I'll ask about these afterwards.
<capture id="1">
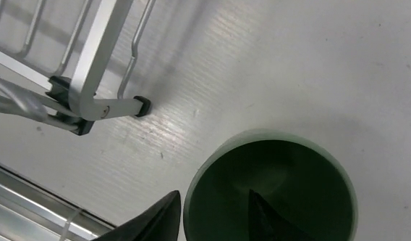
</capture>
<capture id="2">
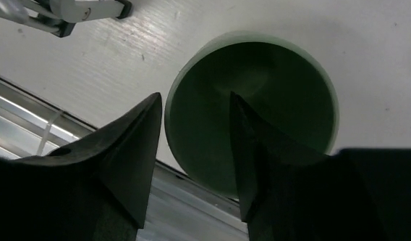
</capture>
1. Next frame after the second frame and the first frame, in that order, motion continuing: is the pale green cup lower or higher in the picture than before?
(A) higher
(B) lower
(B) lower
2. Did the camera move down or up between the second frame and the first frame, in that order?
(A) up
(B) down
(A) up
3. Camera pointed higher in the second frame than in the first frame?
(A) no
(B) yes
(A) no
